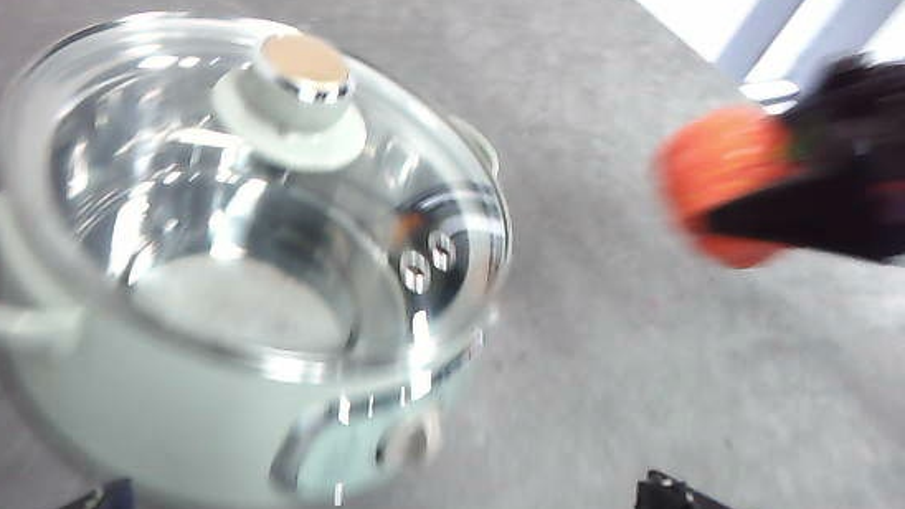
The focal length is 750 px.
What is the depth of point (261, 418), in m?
0.31
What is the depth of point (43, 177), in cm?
31.8
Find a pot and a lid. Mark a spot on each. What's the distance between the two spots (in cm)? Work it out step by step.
Pot: at (250, 243), depth ≈ 48.7 cm
Lid: at (223, 180), depth ≈ 45.0 cm
Gap across the image ≈ 3.4 cm
Depth gap = 48.7 − 45.0 = 3.7 cm
Total distance = √(gap across the image² + depth gap²) = √(3.4² + 3.7²) = 5.0 cm
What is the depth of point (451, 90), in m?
0.74
